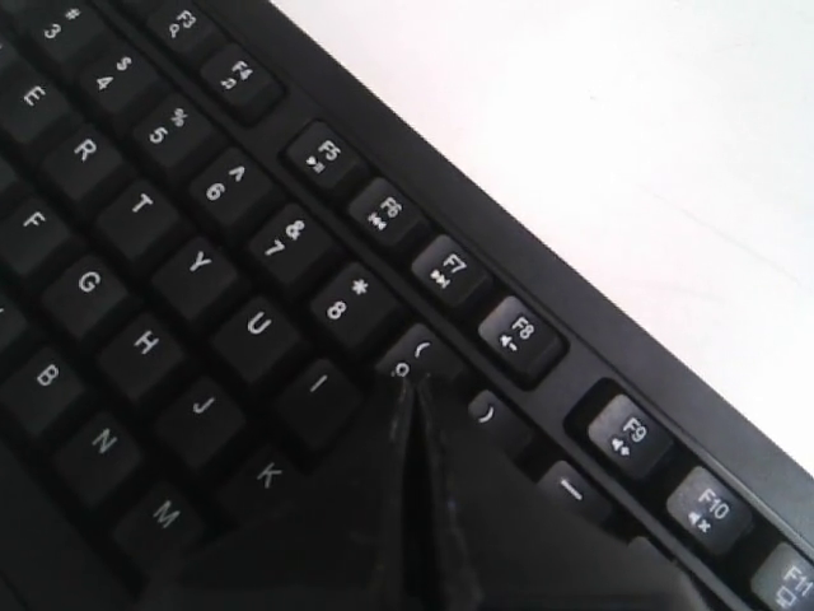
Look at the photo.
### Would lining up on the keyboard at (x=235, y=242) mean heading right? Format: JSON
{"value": false}

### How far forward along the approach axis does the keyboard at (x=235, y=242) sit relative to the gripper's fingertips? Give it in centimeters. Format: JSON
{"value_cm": 3.0}

